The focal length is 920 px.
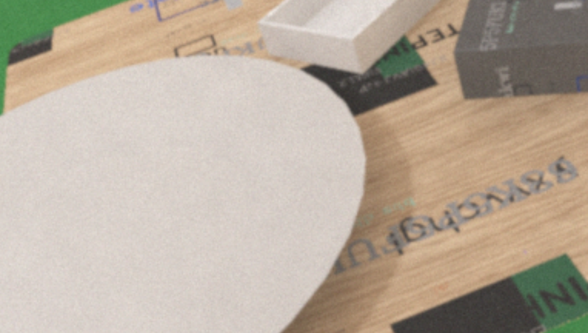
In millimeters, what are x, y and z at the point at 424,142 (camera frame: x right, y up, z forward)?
(57, 10, 400)

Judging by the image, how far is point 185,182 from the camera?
0.423 meters

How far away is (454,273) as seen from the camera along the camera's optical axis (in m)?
0.335

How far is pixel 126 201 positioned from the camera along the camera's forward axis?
1.396 ft

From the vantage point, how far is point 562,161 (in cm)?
36.4

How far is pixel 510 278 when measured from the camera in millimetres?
325

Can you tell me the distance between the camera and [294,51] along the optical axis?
0.484m

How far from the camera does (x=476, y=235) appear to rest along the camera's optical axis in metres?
0.347

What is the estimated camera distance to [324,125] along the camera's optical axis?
401 millimetres

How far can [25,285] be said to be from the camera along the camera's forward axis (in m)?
0.399
